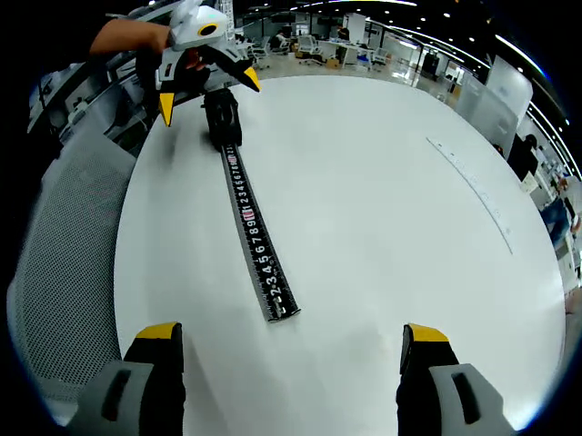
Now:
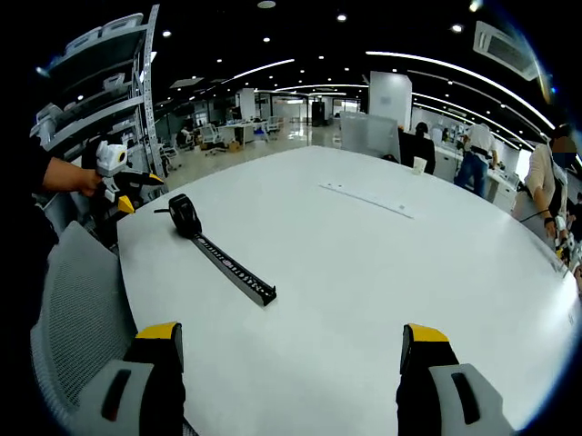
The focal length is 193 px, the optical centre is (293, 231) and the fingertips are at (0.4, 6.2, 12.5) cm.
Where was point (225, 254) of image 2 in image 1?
[251, 196]
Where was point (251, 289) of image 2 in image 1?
[260, 278]
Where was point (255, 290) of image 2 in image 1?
[263, 280]
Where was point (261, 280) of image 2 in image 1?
[280, 266]
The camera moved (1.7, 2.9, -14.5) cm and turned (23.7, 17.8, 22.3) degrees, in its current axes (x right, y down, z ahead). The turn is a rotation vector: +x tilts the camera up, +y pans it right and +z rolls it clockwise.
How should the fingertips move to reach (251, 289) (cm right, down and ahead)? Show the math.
Match in image 1: (260, 278)
Lens distortion: small
Corrected for the turn = (260, 278) rotated by (-23.7, -17.8, -22.3) degrees = (224, 417)
Parallax in y = 417 - 289 = 128 px
Pixels from centre = 417 - 231 = 186 px
Depth = (focal length × move down - pixels from centre × move ahead) / parallax = (193 × 2.9 - 186 × (-14.5)) / 128 = (559.7 - (-2697)) / 128 = 3256.7 / 128 = 25.4 cm
Right of the camera ≈ -5.9 cm
Down from the camera ≈ 8.1 cm
From the fingertips = (right, down, depth) - fingertips = (-5.9, 8.1, 25.4) - (0.4, 6.2, 12.5) = (-6.3, 1.9, 12.9) cm
Is that point where the fingertips would close? no
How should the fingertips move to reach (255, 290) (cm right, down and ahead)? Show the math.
Match in image 1: (263, 280)
Lens distortion: small
Corrected for the turn = (263, 280) rotated by (-23.7, -17.8, -22.3) degrees = (229, 417)
Parallax in y = 417 - 290 = 127 px
Pixels from centre = 417 - 231 = 186 px
Depth = (focal length × move down - pixels from centre × move ahead) / parallax = (193 × 2.9 - 186 × (-14.5)) / 127 = (559.7 - (-2697)) / 127 = 3256.7 / 127 = 25.6 cm
Right of the camera ≈ -5.4 cm
Down from the camera ≈ 8.3 cm
From the fingertips = (right, down, depth) - fingertips = (-5.4, 8.3, 25.6) - (0.4, 6.2, 12.5) = (-5.8, 2.1, 13.1) cm
Is that point where the fingertips would close? no
